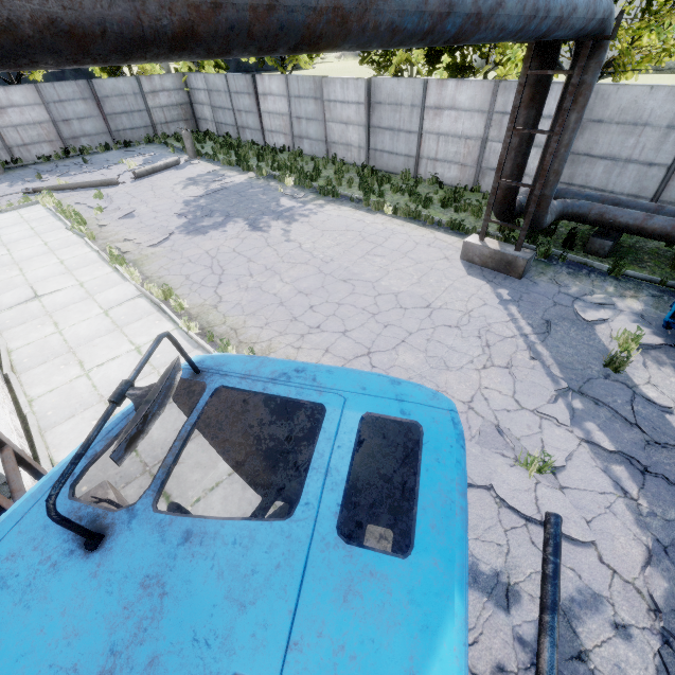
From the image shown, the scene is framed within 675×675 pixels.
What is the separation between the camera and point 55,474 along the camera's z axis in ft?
5.81

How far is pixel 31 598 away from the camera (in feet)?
4.71

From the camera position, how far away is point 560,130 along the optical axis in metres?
7.08

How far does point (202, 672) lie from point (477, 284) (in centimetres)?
904

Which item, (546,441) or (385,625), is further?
(546,441)

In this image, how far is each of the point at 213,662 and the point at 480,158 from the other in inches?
627

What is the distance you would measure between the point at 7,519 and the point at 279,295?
7.40 meters

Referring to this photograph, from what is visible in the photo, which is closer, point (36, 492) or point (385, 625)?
point (385, 625)

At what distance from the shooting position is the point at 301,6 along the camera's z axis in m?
2.15

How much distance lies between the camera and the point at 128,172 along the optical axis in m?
18.4

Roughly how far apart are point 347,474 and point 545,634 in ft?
6.43

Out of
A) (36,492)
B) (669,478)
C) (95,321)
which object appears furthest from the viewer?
(95,321)

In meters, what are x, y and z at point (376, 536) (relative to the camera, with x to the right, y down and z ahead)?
(0.50, 2.58, 4.41)

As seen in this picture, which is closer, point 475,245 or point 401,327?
point 401,327

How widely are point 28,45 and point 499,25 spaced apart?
4.51 m

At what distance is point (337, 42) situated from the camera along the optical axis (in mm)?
2566

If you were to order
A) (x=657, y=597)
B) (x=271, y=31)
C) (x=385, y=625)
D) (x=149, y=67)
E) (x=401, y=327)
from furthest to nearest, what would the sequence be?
(x=149, y=67)
(x=401, y=327)
(x=657, y=597)
(x=271, y=31)
(x=385, y=625)

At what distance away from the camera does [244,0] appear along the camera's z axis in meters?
1.91

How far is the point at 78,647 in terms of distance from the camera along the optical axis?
4.33 ft

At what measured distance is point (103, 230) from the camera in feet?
40.6

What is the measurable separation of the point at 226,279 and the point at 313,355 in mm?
4094

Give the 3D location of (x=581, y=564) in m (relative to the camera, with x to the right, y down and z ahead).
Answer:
(2.94, 2.74, 4.11)

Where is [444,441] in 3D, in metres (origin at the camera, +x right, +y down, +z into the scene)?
(0.56, 0.54, 1.77)
